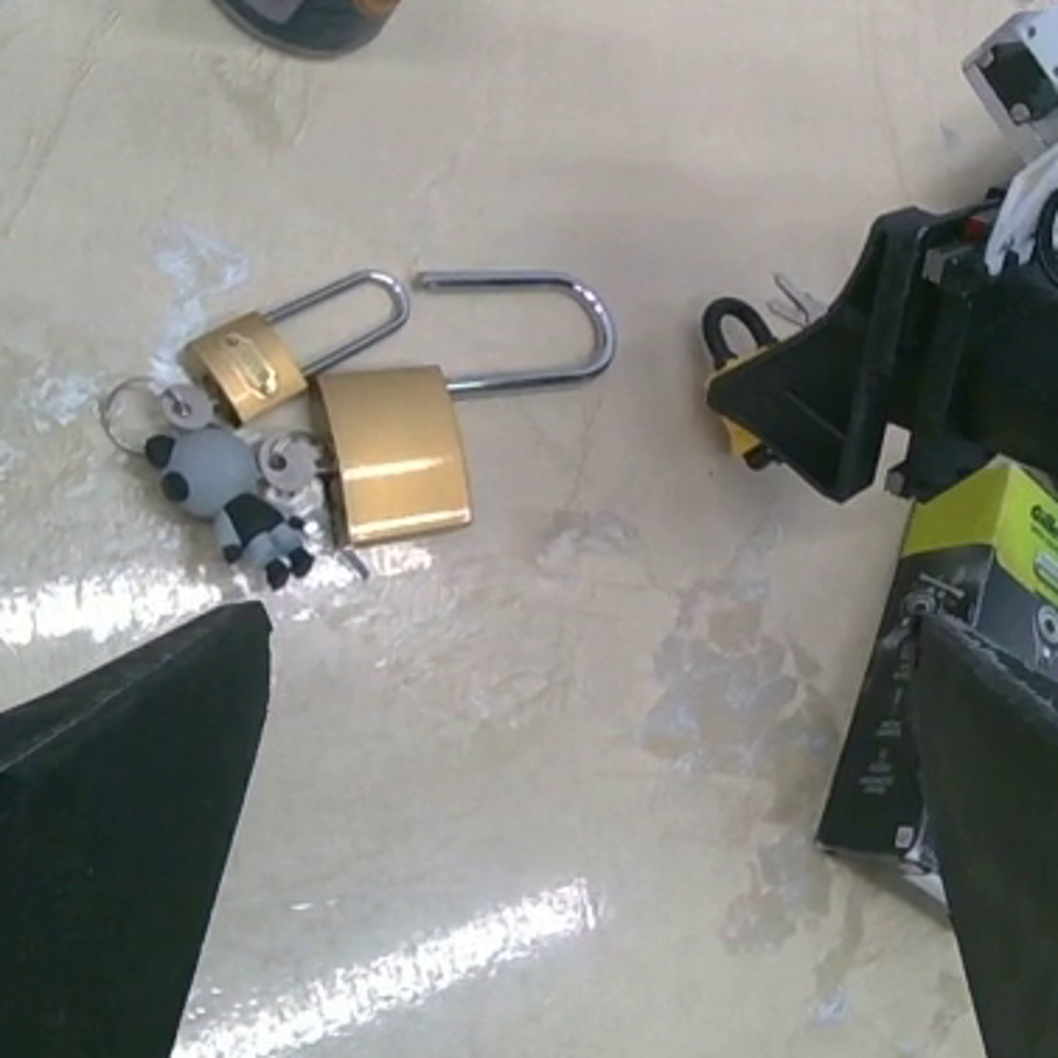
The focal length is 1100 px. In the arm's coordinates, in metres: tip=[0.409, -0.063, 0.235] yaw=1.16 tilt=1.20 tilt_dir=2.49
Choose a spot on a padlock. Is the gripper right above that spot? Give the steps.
Padlock: at (242, 360)
Going straight down, the gripper lands at: (207, 714)
Error right in the picture ≈ -0.005 m (as if seen from straight overhead; perspective puts the point's pixel right of the landing spot)
Error up in the picture ≈ 0.106 m
Picture right, in the arm's axes = (cos(yaw), sin(yaw)) = (cos(1.16), sin(1.16)) = (0.399, 0.917)
Picture up, in the arm's axes = (-sin(yaw), cos(yaw)) = (-0.917, 0.399)
Move = error right * picture right + error up * picture up = -0.005 * (0.399, 0.917) + 0.106 * (-0.917, 0.399) = (-0.099, 0.038) m
New position = tip + move = (0.409, -0.063) + (-0.099, 0.038) = (0.310, -0.025) m
Length of the move = sqrt((-0.099)^2 + 0.038^2) = 0.106 m
Lined up (within 0.02 m)? 0.106 >= 0.02, so no
